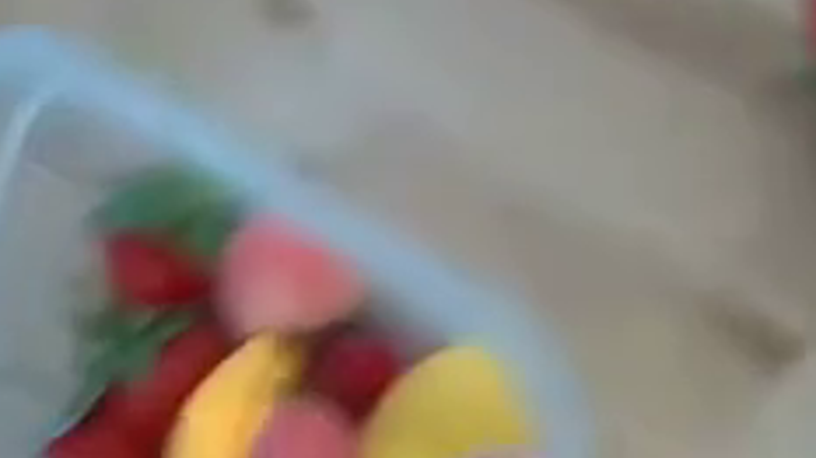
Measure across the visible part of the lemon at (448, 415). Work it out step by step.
True span ≈ 3.7 cm
Endpoints: (362, 448), (519, 388)
Apparent span = √((519 - 362)² + (448 - 388)²) = 168 px
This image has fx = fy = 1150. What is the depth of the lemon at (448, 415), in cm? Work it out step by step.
Depth = focal length · true span / apparent span = 1150 · 3.7 / 168 = 25.3 cm
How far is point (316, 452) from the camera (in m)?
0.25
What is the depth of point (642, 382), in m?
0.24
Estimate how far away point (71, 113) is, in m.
0.27
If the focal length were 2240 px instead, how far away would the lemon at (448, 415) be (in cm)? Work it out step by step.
Depth = focal length · true span / apparent span = 2240 · 3.7 / 168 = 49.3 cm
